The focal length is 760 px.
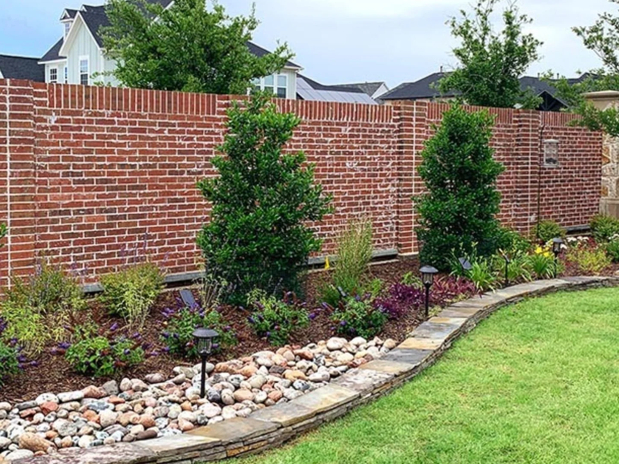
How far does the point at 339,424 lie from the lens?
400 cm

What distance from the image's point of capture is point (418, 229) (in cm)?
851

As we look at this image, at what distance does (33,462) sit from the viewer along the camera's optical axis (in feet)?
10.3

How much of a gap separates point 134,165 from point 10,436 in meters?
3.83

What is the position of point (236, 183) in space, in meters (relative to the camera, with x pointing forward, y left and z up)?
(6.16, 0.59, 0.39)

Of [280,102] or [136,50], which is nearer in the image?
[280,102]

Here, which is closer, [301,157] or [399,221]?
[301,157]

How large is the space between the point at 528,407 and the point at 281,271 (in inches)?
99.3

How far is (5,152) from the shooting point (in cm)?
611

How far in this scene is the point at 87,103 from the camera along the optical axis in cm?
669

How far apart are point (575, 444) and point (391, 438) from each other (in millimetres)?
892

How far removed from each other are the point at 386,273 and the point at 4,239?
3.90 metres

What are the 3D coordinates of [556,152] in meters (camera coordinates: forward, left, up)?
(11.92, -3.87, 1.24)

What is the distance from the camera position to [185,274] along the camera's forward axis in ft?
24.6

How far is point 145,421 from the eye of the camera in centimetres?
375

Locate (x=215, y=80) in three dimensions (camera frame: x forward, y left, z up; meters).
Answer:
(13.99, 1.72, 2.77)

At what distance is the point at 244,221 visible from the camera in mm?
6015

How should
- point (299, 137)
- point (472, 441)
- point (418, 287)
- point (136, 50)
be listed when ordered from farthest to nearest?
1. point (136, 50)
2. point (299, 137)
3. point (418, 287)
4. point (472, 441)

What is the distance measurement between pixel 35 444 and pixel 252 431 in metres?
0.98

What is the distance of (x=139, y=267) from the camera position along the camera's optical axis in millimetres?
6377

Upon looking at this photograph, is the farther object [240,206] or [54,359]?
[240,206]

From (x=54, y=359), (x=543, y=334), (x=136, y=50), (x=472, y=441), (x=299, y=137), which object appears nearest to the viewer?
(x=472, y=441)

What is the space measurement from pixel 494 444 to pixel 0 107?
4.56 metres
